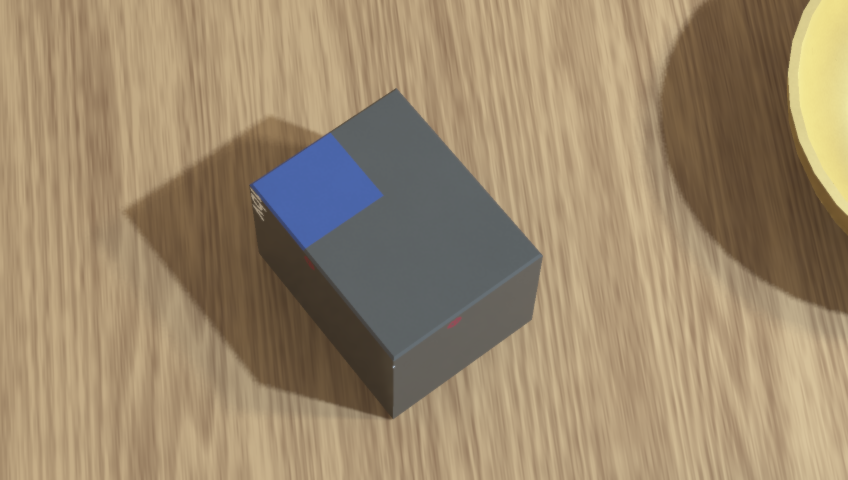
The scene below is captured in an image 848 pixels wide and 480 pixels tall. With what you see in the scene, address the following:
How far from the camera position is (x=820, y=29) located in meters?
0.603

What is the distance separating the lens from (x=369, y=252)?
0.550m

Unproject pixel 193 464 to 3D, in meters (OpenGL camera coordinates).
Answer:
(-0.068, -0.067, -0.572)

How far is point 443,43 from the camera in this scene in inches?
25.05

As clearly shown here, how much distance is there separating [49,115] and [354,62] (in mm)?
100

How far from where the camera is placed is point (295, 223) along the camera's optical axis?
0.553 meters

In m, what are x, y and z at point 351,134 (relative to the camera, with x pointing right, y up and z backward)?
(-0.021, 0.031, -0.566)

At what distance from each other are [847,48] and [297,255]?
19.3 centimetres

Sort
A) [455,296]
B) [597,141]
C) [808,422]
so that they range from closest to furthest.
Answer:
1. [455,296]
2. [808,422]
3. [597,141]

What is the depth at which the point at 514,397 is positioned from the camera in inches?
22.96

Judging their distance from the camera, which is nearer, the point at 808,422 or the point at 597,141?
the point at 808,422

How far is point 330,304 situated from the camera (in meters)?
0.560

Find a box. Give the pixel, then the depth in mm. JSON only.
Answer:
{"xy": [395, 251], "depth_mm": 550}

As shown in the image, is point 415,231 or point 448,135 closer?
point 415,231

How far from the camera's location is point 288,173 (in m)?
0.560

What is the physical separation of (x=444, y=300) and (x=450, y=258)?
0.013 metres

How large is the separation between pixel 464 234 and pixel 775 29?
0.503 feet

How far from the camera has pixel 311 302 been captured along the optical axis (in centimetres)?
58.0
